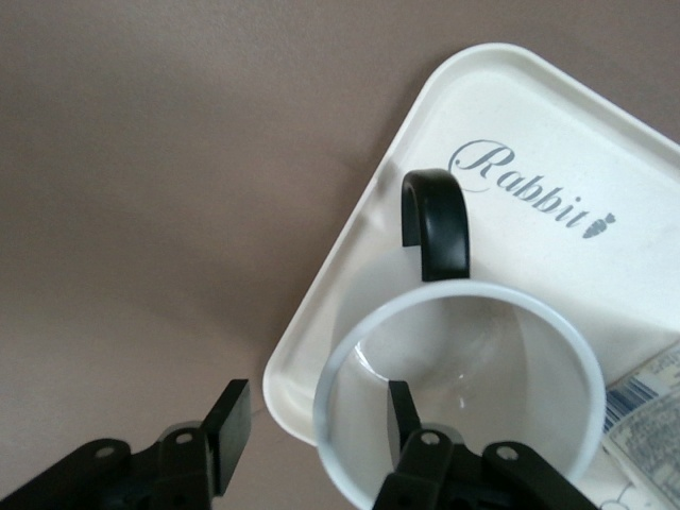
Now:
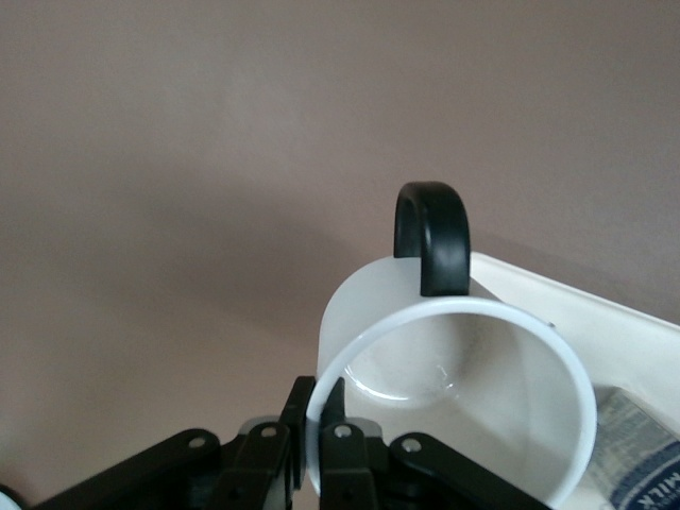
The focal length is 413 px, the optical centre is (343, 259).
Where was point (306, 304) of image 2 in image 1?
[159, 123]
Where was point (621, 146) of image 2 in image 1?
out of view
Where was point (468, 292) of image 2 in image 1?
moved
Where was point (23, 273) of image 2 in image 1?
out of view
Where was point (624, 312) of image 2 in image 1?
out of view
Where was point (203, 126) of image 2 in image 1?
out of view
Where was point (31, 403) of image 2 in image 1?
out of view
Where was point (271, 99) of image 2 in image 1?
out of view
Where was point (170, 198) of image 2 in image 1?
out of view
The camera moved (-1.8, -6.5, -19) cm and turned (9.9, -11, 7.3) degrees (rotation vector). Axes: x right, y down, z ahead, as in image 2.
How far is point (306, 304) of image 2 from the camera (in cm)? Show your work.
Same point in image 1: (159, 123)
Lens distortion: small
Corrected for the turn = (159, 123) rotated by (-9.9, 11, -7.3) degrees = (242, 222)
Disparity in y = 222 − 304 = -82 px
Pixels from centre = 222 − 259 = -37 px
Depth = (focal length × move down − pixels from centre × move ahead) ÷ disparity = (413 × (-6.5) − (-37) × (-19)) ÷ (-82) = (-2684.5 − 703) ÷ (-82) = -3387.5 ÷ (-82) = 41.3 cm
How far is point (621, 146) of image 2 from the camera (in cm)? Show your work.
Same point in image 1: out of view, so can't triangulate
Depth by eye ≈ 34.7 cm
